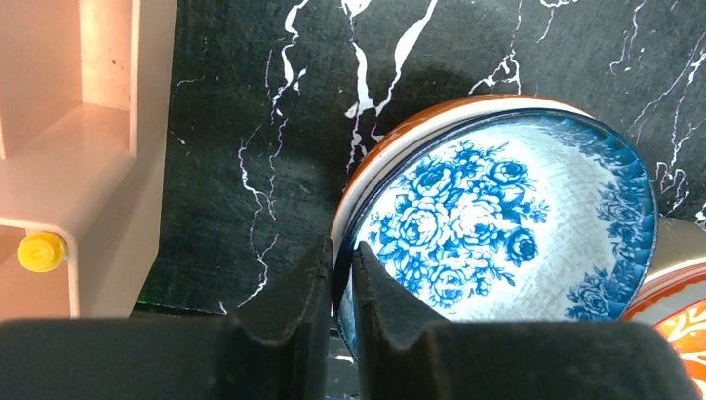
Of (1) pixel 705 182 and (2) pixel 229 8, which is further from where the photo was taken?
(1) pixel 705 182

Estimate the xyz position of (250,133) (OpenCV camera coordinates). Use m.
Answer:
(-0.046, -0.030, 0.187)

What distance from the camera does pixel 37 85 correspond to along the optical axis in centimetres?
12.7

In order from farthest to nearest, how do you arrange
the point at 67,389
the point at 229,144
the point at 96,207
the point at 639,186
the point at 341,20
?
the point at 229,144, the point at 341,20, the point at 639,186, the point at 96,207, the point at 67,389

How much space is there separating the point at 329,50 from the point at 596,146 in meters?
0.106

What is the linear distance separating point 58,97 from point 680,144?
0.275 metres

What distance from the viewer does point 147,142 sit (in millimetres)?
157

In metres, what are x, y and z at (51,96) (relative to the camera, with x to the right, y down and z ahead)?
(-0.099, -0.034, 0.136)

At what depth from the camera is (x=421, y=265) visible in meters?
0.192

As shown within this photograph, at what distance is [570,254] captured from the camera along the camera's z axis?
17.8cm

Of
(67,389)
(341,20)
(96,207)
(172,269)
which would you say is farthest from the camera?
(172,269)

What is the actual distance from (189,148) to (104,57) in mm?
50

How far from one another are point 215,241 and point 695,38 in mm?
242

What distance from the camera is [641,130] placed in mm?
206

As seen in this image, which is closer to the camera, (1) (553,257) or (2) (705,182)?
(1) (553,257)

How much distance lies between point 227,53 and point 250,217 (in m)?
0.080

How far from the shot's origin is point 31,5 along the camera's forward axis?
0.116 metres

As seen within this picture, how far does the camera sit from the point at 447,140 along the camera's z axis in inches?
4.99

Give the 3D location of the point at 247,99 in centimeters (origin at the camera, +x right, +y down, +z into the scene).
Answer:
(-4.5, -4.3, 17.9)

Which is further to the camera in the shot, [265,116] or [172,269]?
[172,269]

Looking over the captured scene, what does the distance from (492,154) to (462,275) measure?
0.059m

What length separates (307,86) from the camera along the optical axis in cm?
17.9

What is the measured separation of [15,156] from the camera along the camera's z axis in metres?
0.121
